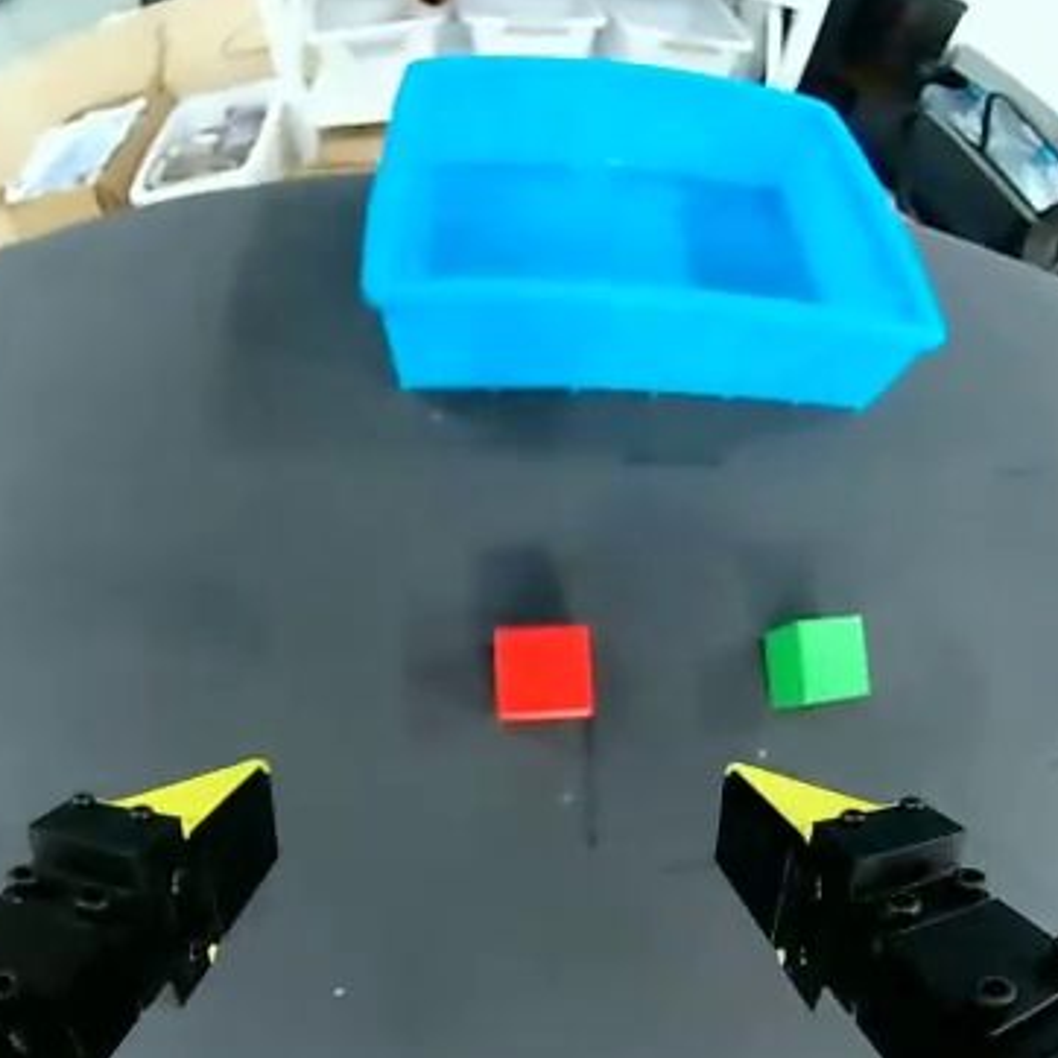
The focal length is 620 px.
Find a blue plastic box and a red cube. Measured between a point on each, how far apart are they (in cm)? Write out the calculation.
Blue plastic box: pixel (583, 223), depth ~ 28.2 cm
Red cube: pixel (545, 661), depth ~ 19.5 cm
Offset across the image ~ 20.4 cm
Depth offset = 28.2 - 19.5 = 8.7 cm
Distance = sqrt(offset across the image**2 + depth offset**2) = sqrt(20.4**2 + 8.7**2) = 22.2 cm
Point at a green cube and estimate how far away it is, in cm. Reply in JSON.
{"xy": [811, 656], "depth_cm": 19.7}
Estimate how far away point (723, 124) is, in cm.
25.7
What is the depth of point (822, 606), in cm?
23.0
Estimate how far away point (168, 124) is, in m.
1.077
